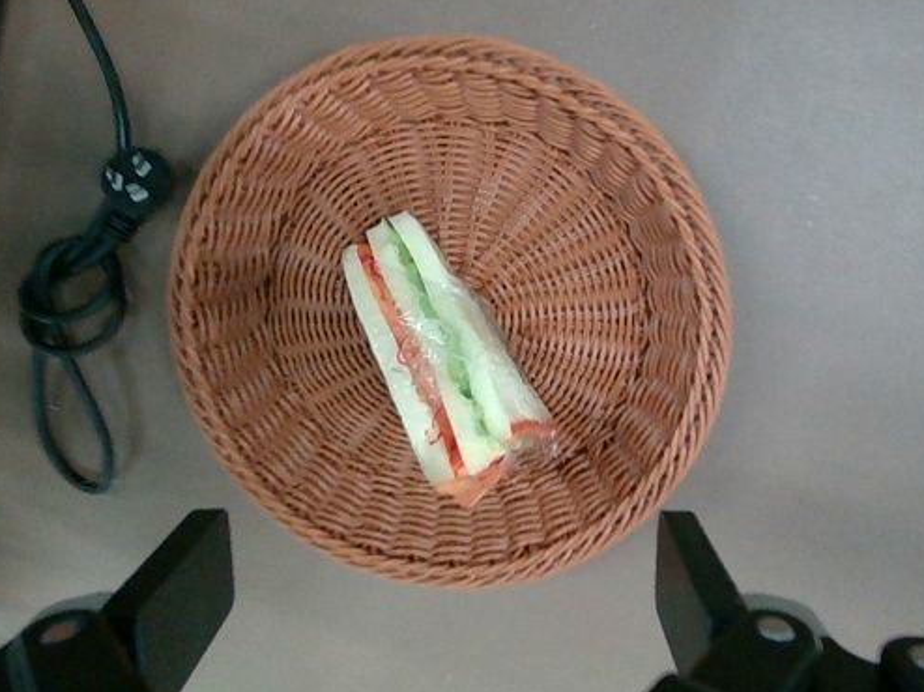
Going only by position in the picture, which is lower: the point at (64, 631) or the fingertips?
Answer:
the point at (64, 631)
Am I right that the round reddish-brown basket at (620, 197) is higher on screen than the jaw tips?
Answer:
yes
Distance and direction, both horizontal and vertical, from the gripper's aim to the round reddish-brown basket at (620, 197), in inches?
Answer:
right by 2.9 inches, up by 2.5 inches
